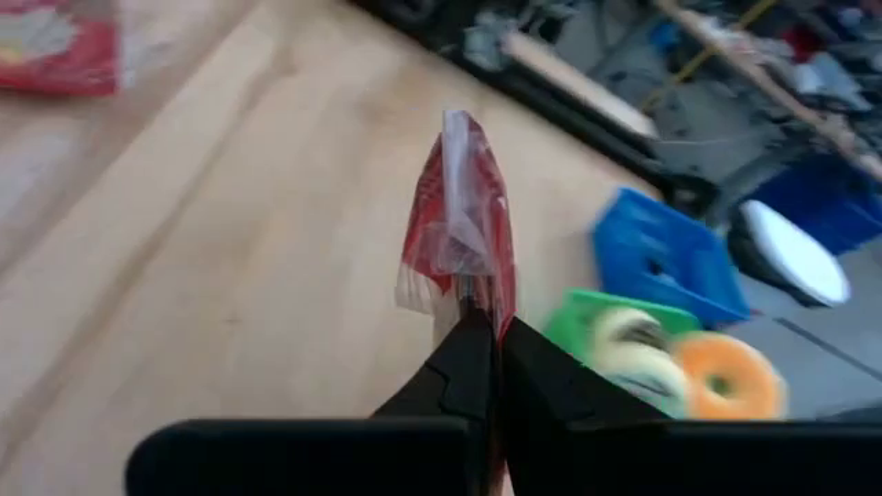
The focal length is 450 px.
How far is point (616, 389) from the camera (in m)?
0.066
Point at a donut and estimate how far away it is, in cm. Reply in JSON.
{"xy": [636, 365], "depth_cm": 29.0}
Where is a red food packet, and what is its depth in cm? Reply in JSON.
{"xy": [458, 255], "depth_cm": 10.8}
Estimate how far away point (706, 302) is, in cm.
42.1
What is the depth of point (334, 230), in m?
0.318
